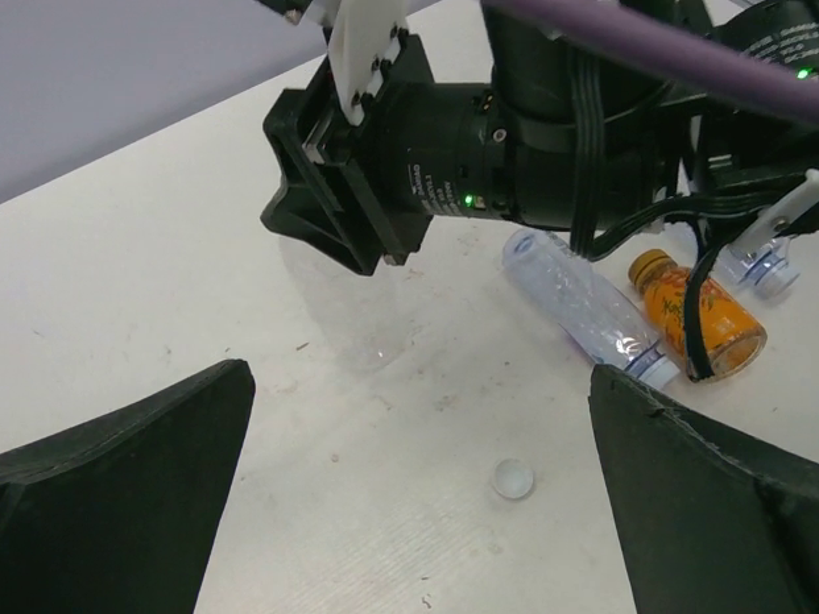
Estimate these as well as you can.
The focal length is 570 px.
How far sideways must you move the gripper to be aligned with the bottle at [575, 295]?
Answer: 12 cm to the right.
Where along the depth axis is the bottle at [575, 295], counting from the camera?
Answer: Around 50 cm.
